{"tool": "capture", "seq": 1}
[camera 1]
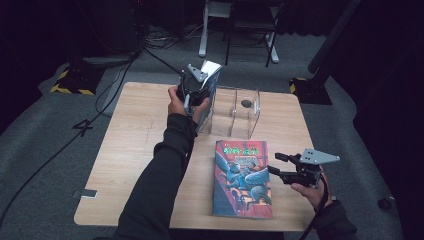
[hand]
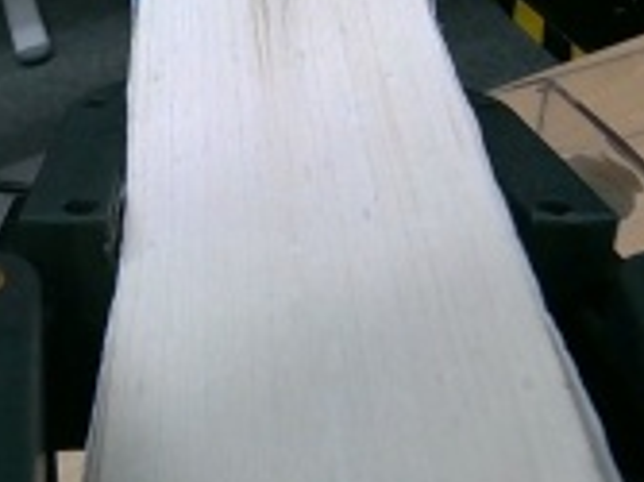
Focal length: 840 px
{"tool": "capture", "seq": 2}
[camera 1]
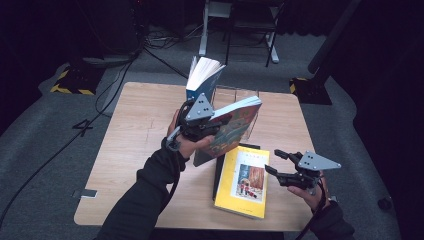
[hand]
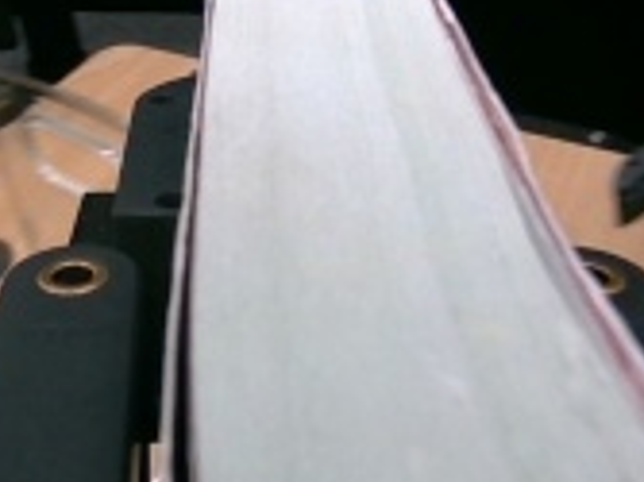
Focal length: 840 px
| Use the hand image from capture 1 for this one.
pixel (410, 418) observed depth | 7.1cm |
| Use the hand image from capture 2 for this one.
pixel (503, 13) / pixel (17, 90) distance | 84.4cm |
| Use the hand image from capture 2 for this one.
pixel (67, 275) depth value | 7.6cm |
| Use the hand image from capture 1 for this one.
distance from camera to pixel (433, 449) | 6.9cm |
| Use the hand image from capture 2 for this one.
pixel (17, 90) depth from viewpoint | 34.9cm |
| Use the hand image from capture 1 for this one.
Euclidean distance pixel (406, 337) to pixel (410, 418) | 0.8cm |
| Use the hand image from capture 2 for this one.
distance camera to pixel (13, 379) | 6.2cm |
